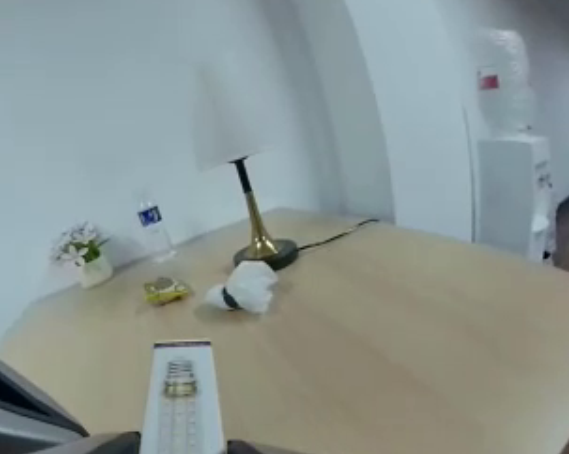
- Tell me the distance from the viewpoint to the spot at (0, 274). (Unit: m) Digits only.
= 0.629
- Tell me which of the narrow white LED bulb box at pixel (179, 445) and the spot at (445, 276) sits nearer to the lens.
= narrow white LED bulb box at pixel (179, 445)
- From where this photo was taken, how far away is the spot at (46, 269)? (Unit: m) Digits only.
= 0.713
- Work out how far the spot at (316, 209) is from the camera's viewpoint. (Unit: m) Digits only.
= 1.207
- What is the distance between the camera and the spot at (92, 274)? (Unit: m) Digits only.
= 0.684
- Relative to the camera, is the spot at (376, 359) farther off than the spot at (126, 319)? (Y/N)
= N
